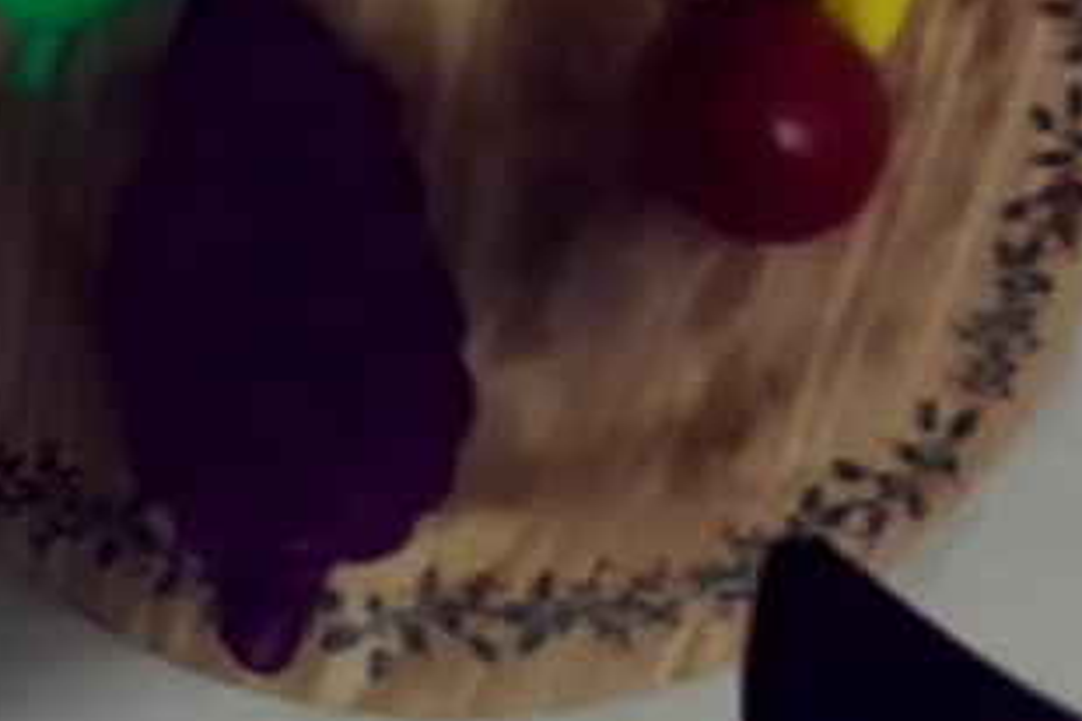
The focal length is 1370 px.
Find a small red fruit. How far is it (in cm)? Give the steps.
Location: (768, 134)
Opposite edges: (651, 95), (882, 91)
Size in pixels = √((882 - 651)² + (95 - 91)²) = 231 px
Real size ≈ 4.3 cm
Depth = focal length · real size / size in pixels = 1370 · 4.3 / 231 = 25.5 cm
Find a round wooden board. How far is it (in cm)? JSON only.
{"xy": [737, 393], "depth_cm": 27.8}
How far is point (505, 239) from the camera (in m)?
0.27
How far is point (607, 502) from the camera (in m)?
0.28
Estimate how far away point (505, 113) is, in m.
0.27
